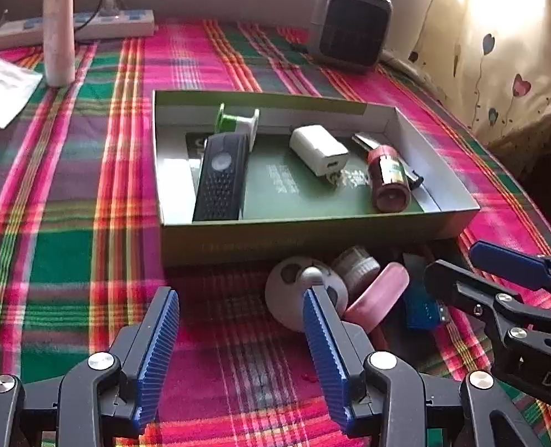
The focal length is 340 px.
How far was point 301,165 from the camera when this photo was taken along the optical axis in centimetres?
27.3

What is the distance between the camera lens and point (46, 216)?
181mm

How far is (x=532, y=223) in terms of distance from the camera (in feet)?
1.07

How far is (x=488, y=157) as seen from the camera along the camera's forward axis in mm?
410

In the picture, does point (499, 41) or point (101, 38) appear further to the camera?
point (499, 41)

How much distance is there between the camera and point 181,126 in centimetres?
27.2

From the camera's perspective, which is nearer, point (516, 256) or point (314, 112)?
point (516, 256)

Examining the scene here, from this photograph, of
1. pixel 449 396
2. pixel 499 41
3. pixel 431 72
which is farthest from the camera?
pixel 431 72

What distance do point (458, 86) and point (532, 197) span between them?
524mm

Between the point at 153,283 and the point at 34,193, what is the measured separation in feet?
0.36

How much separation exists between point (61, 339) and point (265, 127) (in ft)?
0.77

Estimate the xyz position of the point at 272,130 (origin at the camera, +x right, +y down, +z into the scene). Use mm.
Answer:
(-2, -82, 296)

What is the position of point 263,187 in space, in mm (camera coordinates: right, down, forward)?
(-8, -26, 244)

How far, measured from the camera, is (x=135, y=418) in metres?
0.06

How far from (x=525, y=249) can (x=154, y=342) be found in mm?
356

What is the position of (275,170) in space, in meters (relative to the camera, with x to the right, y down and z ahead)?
(0.000, -0.041, 0.261)

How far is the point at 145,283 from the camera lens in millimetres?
173

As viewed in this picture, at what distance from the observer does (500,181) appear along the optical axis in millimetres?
371

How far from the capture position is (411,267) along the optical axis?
21.2cm

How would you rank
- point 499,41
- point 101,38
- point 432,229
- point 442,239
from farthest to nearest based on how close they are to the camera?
point 499,41, point 101,38, point 442,239, point 432,229

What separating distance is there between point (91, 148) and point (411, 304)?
250mm

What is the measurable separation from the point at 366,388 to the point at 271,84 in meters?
0.36

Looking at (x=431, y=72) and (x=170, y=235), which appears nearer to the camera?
(x=170, y=235)
